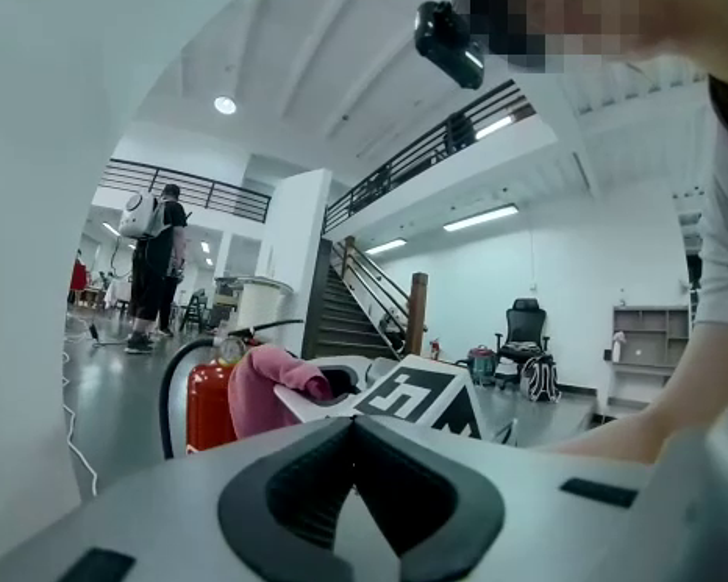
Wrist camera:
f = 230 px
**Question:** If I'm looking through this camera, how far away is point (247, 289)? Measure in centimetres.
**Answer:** 163.9 centimetres

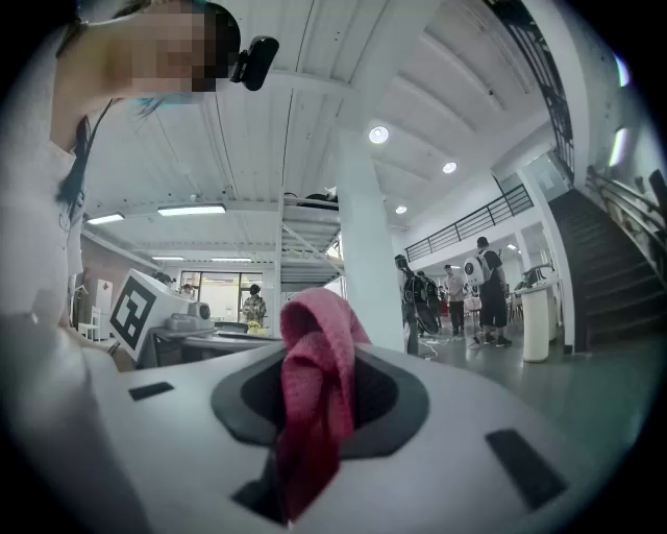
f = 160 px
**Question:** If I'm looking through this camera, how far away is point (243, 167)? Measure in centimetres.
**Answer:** 178.4 centimetres

